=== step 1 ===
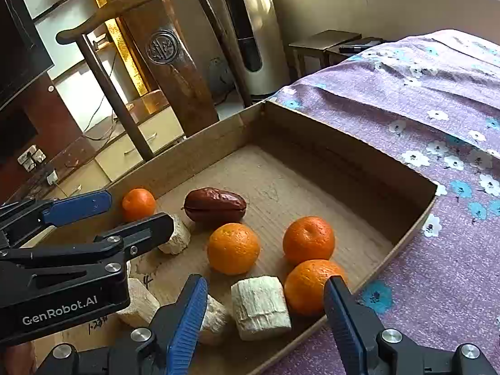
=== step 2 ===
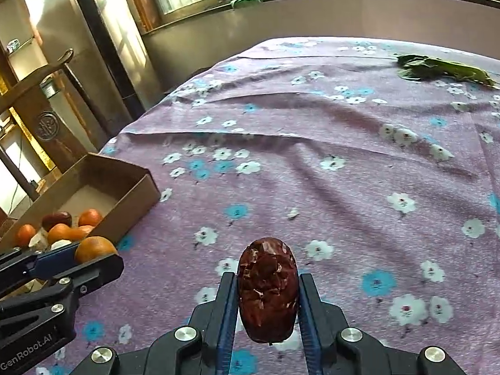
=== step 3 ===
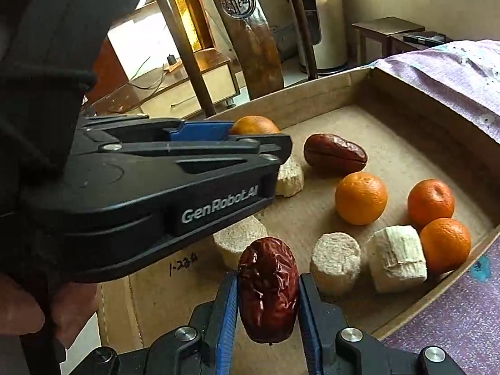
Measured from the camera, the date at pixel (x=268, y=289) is 10 centimetres away.
